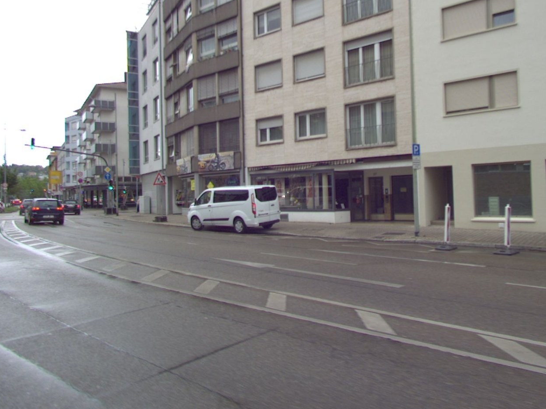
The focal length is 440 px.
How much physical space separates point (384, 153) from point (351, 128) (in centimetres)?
225

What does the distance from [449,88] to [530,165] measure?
4.19 metres

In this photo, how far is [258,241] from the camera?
15669mm

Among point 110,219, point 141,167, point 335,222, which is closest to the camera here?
point 335,222

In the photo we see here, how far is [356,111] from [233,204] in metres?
7.19

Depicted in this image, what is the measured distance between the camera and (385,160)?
19.1 metres

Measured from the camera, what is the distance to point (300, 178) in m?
24.8

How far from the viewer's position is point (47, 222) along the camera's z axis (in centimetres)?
2390

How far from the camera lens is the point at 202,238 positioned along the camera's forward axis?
1697 centimetres

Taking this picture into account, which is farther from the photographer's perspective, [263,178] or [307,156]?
[263,178]

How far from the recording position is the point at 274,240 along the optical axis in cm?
1597

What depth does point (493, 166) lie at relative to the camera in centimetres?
1621

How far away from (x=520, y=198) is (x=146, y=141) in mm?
30106

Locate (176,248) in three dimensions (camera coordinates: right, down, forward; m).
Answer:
(-2.79, 1.23, 12.78)

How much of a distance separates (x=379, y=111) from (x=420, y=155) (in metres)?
4.58

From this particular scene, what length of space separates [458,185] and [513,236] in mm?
3042

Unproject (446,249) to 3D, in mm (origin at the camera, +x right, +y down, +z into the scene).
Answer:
(5013, 1251, 12554)

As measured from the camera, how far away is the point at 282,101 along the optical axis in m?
22.5

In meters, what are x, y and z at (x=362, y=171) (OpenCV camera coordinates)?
(4.62, -1.69, 22.41)

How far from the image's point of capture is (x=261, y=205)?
18464 millimetres

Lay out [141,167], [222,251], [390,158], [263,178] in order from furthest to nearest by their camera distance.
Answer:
[141,167]
[263,178]
[390,158]
[222,251]

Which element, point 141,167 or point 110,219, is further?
point 141,167

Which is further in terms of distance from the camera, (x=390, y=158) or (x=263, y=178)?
(x=263, y=178)
